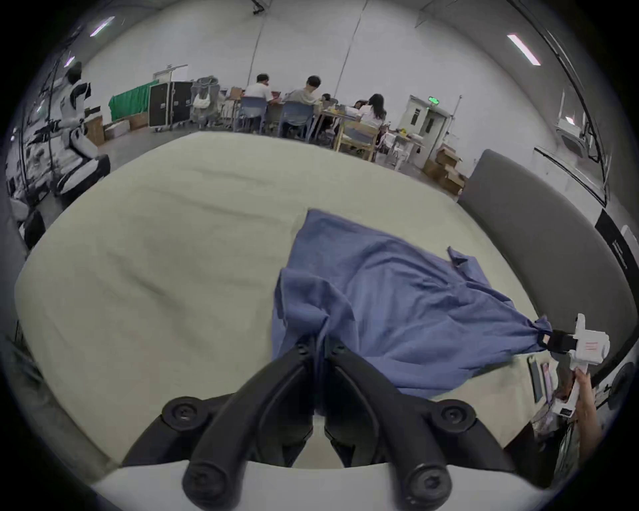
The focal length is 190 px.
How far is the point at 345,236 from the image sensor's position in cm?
41.6

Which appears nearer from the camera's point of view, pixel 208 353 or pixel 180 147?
pixel 208 353

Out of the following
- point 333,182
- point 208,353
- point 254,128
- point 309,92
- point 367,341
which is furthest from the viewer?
point 254,128

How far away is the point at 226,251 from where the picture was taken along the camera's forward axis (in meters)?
0.314

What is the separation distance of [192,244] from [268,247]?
148 mm

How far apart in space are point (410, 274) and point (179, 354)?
0.421 metres

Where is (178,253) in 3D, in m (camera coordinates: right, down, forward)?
(-0.252, -0.006, 0.279)

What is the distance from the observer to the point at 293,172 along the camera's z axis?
64.1 centimetres

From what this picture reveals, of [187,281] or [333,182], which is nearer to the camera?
[187,281]

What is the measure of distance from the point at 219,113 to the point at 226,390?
159.51 inches

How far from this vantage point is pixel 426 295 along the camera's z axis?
338 millimetres

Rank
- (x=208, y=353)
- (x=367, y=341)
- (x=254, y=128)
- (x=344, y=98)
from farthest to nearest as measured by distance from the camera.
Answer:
1. (x=344, y=98)
2. (x=254, y=128)
3. (x=367, y=341)
4. (x=208, y=353)

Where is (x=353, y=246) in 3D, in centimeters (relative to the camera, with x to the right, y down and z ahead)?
(7.0, -2.2, 39.3)

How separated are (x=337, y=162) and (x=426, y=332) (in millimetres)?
881

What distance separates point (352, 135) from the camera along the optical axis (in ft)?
7.835

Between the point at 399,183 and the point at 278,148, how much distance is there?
68.1 cm

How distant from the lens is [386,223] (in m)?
0.537

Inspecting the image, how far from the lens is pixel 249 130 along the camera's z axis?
122.52 inches

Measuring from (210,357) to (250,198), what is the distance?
38.5 centimetres

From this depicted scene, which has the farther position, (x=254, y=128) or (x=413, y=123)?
(x=413, y=123)

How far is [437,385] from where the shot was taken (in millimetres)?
180

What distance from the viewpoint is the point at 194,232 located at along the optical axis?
32.3 centimetres

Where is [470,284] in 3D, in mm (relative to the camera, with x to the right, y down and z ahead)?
(392, 73, 388)
